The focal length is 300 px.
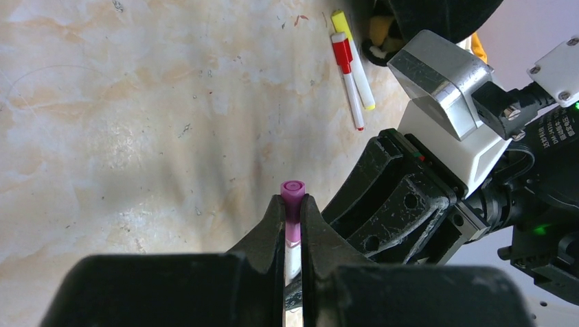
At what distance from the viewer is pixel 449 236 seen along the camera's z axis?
15.7cm

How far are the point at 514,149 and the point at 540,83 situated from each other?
0.262ft

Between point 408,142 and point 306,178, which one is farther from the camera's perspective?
point 306,178

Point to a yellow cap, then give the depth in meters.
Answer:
(345, 30), 0.291 meters

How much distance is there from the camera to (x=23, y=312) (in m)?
0.12

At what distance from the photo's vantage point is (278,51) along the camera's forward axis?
23.4 cm

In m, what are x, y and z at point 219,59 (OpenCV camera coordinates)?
(-0.045, -0.067, 0.191)

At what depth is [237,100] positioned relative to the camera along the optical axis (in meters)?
0.20

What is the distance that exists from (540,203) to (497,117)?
13.1cm

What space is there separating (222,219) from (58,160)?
0.328 ft

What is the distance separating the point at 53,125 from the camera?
0.13 m

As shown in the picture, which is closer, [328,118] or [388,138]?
[388,138]

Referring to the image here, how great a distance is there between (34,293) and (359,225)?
0.528ft

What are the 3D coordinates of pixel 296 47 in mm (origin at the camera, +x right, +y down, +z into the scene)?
(6, -98, 251)

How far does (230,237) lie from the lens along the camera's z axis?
211 mm

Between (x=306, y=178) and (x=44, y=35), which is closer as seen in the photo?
(x=44, y=35)

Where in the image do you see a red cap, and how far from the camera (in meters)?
(343, 55), 0.294 meters

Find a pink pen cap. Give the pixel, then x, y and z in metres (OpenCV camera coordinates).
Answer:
[292, 192], at (0.001, 0.013, 0.135)

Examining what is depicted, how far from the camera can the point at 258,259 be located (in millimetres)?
73

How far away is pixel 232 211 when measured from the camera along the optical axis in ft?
0.69
